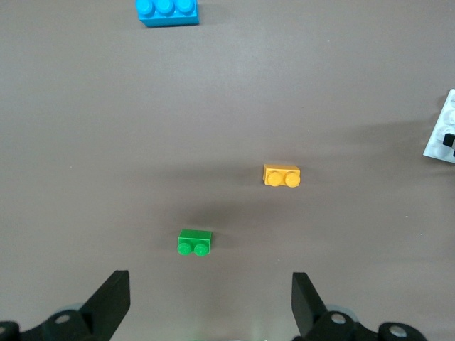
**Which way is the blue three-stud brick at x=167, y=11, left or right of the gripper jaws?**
left

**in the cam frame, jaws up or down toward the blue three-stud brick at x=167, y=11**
up

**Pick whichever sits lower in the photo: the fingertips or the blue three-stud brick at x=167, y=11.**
the fingertips

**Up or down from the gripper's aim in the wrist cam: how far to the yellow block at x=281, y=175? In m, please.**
up: 0.029m

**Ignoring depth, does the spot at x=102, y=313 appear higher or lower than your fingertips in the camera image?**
lower

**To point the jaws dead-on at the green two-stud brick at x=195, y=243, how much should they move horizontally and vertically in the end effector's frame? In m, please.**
left: 0.057m and down: 0.104m

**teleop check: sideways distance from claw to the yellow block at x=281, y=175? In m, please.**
right: 0.103m

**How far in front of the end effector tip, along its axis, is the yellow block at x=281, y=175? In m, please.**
about 0.334m

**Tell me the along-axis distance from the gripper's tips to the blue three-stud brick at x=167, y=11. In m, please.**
about 0.287m

